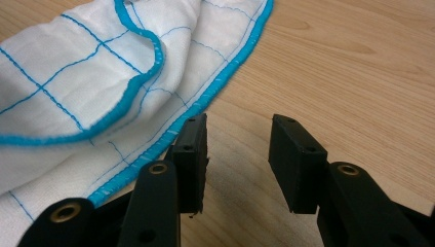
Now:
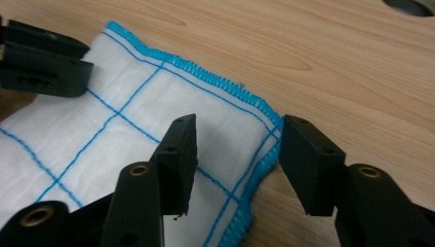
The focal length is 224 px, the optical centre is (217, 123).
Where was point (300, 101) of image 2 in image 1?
[311, 0]
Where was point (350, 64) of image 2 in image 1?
out of view
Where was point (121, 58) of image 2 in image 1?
out of view
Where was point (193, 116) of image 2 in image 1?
on the gripper
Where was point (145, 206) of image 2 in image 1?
on the gripper
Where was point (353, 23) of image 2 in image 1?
out of view
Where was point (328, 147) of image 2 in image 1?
on the gripper
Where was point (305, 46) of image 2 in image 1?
out of view
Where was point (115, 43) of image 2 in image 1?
out of view
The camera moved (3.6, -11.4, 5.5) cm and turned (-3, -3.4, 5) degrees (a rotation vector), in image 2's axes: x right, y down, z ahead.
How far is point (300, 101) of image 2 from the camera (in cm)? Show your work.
Same point in image 1: (311, 0)
Lens distortion: small
With the camera's turn undone = (311, 0) rotated by (3, 3.4, -5) degrees = (318, -28)
Parallax in y = -28 - 101 = -129 px
Pixels from centre = -28 - 123 = -151 px
Depth = (focal length · move down - pixels from centre · move ahead) / parallax = (224 · (-11.4) - (-151) · 5.5) / (-129) = (-2553.6 - (-830.5)) / (-129) = -1723.1 / (-129) = 13.4 cm
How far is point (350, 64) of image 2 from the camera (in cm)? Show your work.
Same point in image 1: out of view, so can't triangulate
Depth by eye ≈ 14.1 cm
